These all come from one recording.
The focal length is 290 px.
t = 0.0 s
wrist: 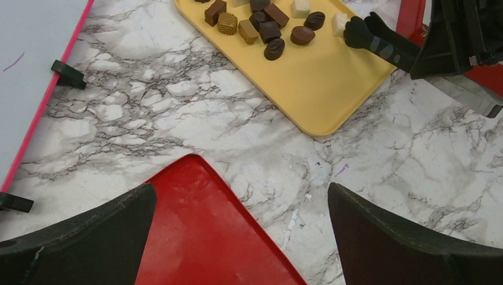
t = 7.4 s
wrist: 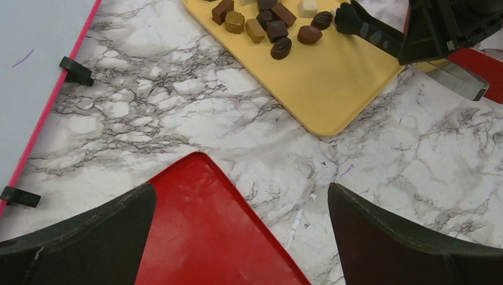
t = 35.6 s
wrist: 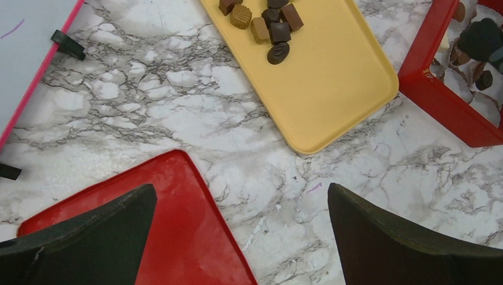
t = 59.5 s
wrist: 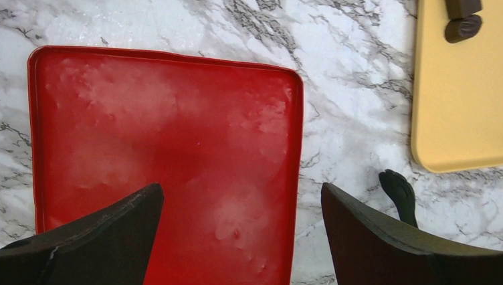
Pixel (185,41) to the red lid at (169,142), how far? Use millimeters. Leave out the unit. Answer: 80
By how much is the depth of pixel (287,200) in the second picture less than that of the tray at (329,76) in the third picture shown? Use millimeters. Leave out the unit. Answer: 87
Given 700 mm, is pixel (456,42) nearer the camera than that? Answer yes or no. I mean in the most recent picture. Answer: Yes.
